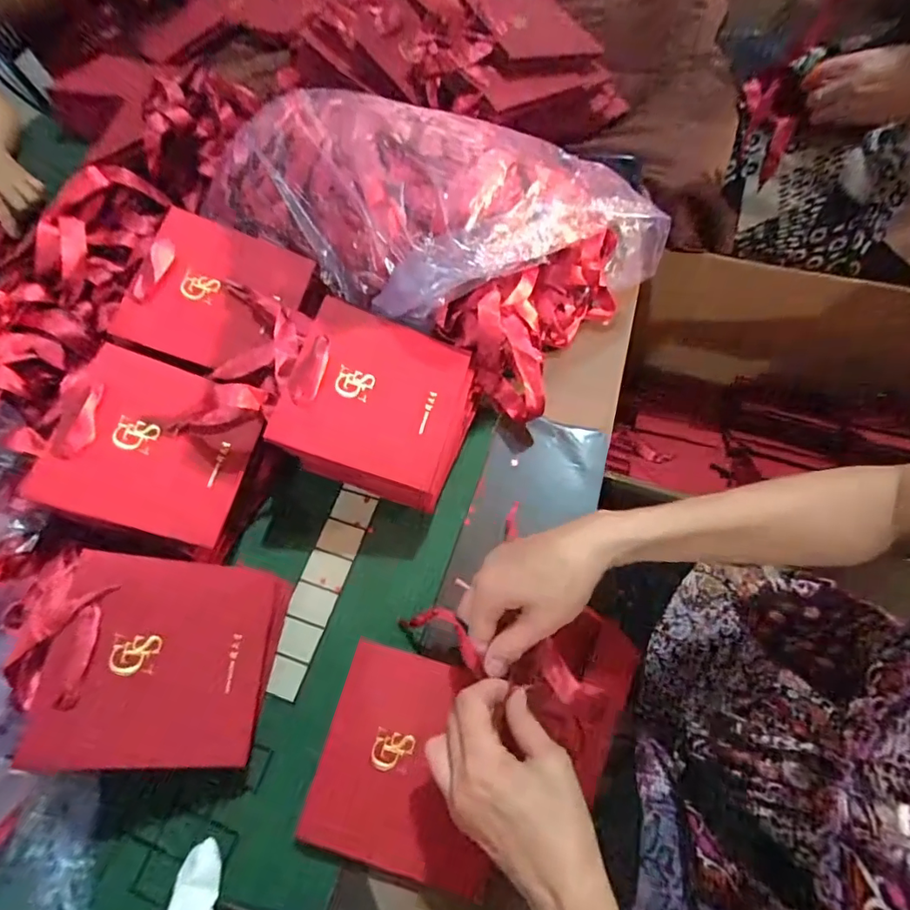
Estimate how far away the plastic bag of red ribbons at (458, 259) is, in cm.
53.8
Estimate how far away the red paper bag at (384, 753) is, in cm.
39.5
